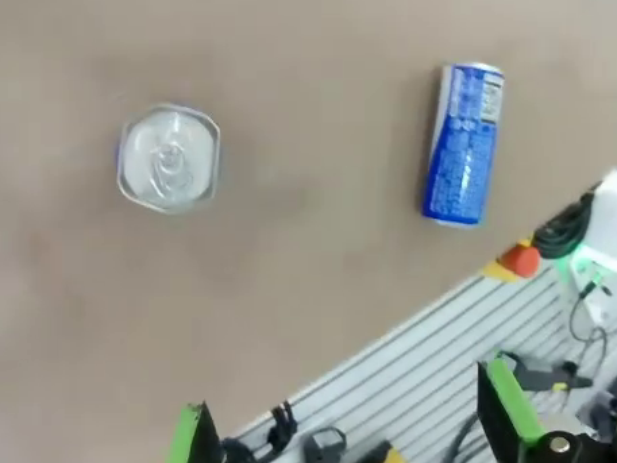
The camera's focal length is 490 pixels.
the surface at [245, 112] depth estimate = 14.1 inches
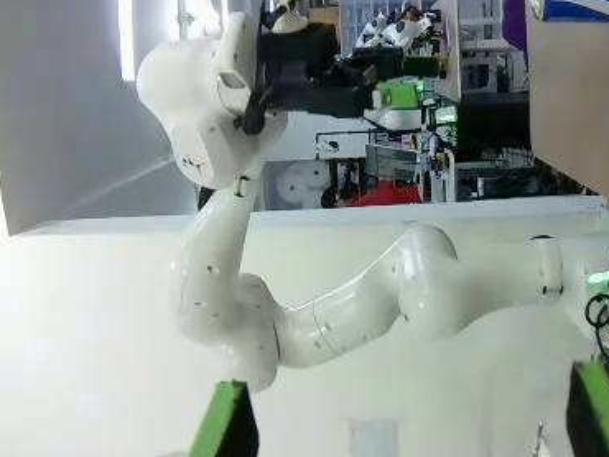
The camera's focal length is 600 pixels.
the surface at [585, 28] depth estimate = 28.2 inches
